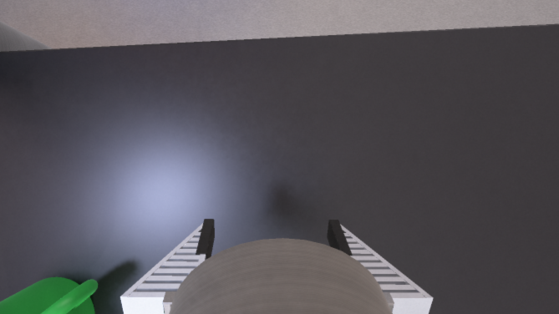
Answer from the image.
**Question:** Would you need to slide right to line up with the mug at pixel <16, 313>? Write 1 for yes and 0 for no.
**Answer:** 0

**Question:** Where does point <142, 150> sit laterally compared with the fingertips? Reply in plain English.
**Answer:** 10.6 centimetres left to line up with point <142, 150>.

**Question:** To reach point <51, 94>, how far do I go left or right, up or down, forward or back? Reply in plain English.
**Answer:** 18.7 centimetres left, 4.7 centimetres up and 12.4 centimetres forward in the gripper frame.

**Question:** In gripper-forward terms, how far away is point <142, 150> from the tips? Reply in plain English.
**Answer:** 10.0 centimetres along the approach axis.

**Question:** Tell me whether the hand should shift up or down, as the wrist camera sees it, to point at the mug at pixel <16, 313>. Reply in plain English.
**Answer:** Down from the camera's view.

